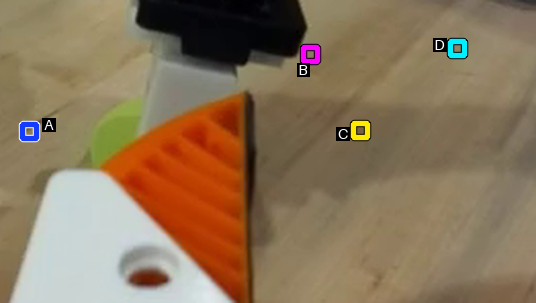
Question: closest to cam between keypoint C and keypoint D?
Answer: keypoint C

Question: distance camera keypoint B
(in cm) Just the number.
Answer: 51

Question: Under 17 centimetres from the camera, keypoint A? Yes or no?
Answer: No.

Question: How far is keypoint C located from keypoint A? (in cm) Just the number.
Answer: 20

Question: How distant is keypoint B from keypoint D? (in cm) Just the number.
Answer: 11

